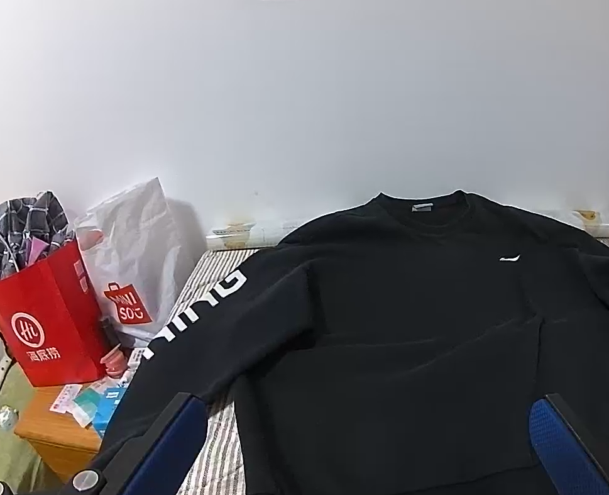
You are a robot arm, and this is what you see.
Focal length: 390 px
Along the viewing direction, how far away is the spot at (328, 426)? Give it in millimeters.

324 mm.

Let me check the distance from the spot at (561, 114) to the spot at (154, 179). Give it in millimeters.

811 mm.

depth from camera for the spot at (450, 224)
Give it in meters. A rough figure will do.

0.67 m.

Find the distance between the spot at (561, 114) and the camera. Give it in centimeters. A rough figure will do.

62 cm.

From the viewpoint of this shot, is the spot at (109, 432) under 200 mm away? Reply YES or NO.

NO.

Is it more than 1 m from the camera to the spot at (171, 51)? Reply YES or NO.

NO.

